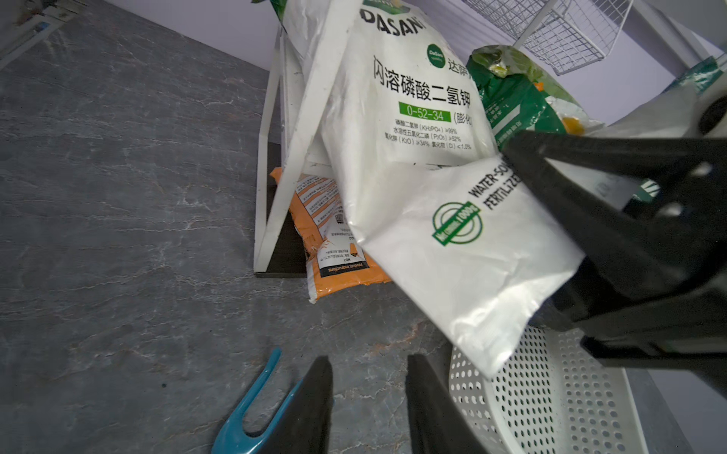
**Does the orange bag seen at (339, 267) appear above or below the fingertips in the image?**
Above.

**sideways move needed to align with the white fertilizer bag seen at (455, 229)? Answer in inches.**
1.3 inches to the right.

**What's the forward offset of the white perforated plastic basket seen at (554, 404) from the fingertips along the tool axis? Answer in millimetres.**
160 millimetres.

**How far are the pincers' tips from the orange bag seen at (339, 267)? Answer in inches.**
6.4 inches.

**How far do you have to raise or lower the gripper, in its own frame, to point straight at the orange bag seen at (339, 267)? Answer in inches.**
2.5 inches down.

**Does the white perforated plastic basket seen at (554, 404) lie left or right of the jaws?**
Right.

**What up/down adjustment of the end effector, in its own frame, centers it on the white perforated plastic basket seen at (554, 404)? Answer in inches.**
11.9 inches down.

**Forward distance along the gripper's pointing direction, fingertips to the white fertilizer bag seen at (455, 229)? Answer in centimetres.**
2.4 centimetres.

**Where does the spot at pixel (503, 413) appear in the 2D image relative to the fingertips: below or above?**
Below.

